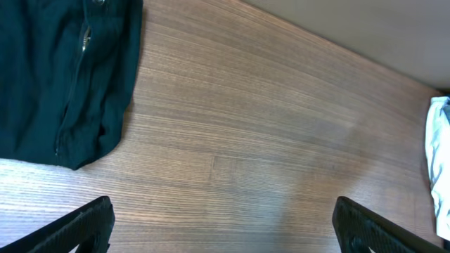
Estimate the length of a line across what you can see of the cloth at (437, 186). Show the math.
True span ≈ 33.6 cm
Endpoints: (437, 97), (437, 235)
Span in pixels = 235 − 97 = 138 px
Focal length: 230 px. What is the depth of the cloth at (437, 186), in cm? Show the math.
Depth = focal length × true span ÷ span in pixels = 230 × 33.6 ÷ 138 = 56.0 cm
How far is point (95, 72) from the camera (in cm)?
25.4
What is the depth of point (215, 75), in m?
0.360
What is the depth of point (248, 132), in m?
0.365
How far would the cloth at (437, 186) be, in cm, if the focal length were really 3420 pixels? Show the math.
Depth = focal length × true span ÷ span in pixels = 3420 × 33.6 ÷ 138 = 832.7 cm
